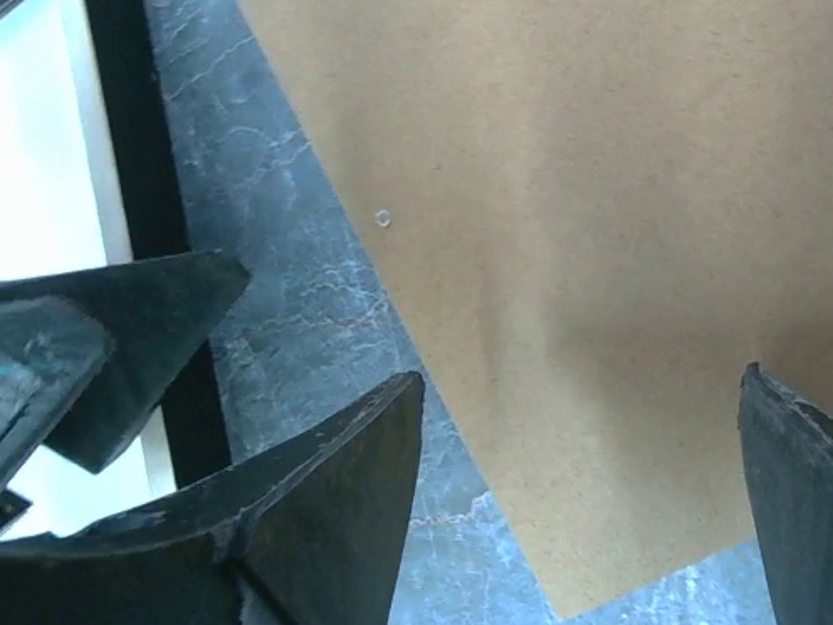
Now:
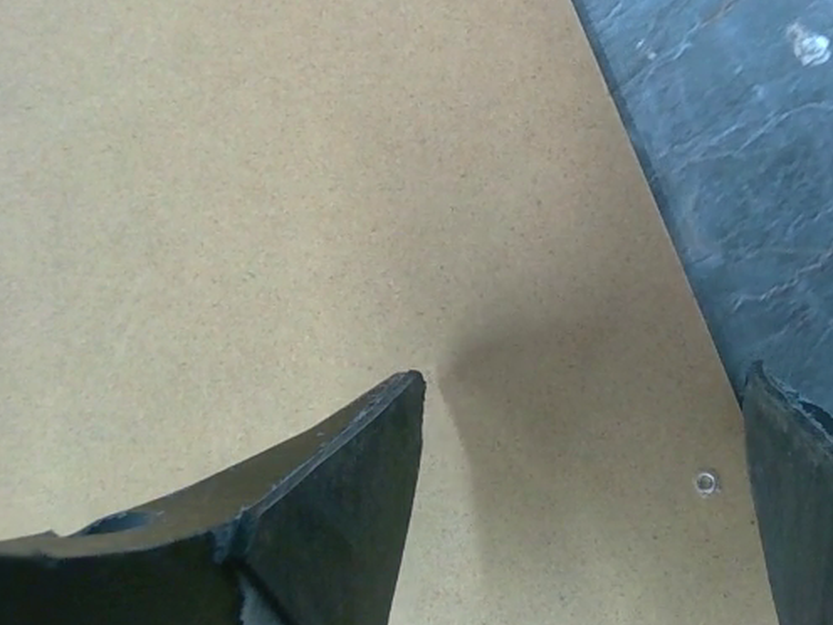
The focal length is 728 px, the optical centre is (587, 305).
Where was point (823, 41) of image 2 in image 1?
out of view
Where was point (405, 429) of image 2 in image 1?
on the gripper
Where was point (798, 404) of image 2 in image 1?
on the gripper
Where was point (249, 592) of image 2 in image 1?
on the gripper
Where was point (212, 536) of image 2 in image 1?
on the gripper
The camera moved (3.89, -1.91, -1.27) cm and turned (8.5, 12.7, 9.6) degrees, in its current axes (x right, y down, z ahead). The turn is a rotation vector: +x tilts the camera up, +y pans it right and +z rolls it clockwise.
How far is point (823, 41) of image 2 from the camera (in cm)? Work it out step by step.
In image 1: out of view, so can't triangulate
Depth ~ 14.8 cm
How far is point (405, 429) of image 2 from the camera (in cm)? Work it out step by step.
In image 1: it moves with the camera, so can't triangulate
Depth ~ 13.3 cm
